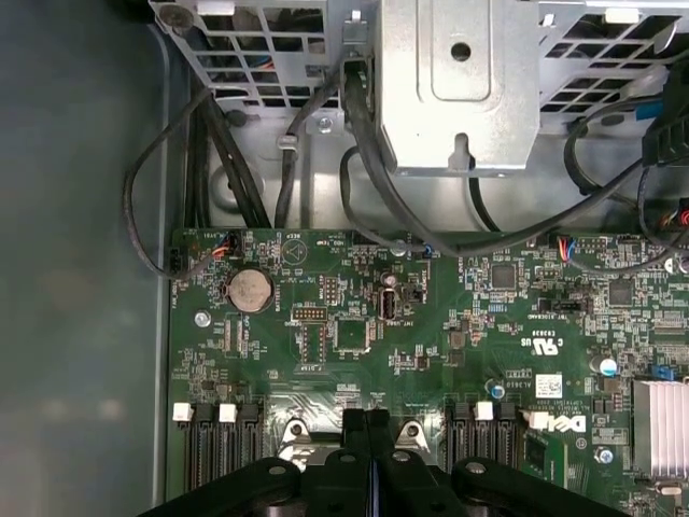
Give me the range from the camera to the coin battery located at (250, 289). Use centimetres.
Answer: Its depth is about 20.1 cm.
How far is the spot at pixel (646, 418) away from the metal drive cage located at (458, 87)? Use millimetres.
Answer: I'd say 177 mm.
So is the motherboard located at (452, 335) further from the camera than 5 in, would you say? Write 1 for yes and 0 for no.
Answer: 1
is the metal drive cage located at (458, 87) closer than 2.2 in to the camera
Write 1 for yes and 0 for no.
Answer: 0
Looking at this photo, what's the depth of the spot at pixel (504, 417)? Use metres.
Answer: 0.187 m.
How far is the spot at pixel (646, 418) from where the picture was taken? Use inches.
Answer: Depth: 7.7 in.
